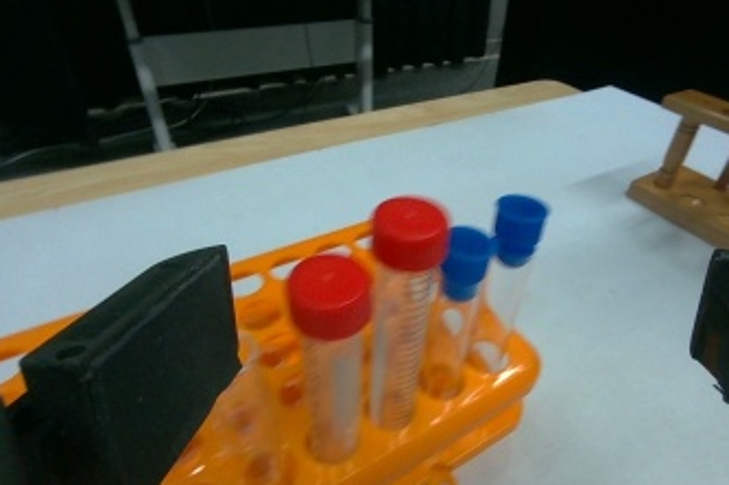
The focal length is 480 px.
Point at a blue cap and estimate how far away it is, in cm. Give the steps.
Position in the image: (520, 208)
Edge pixels: (521, 195), (521, 265)
Size in the image = 265 - 195 = 70 px
Actual size ≈ 2.2 cm
Depth = focal length · actual size / size in the image = 480 · 2.2 / 70 = 15.1 cm
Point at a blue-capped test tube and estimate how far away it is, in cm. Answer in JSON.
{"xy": [452, 317], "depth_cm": 15.1}
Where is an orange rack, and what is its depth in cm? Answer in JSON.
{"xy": [404, 459], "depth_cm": 16.1}
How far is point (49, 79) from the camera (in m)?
1.312
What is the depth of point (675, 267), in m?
0.322
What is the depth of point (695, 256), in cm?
33.2
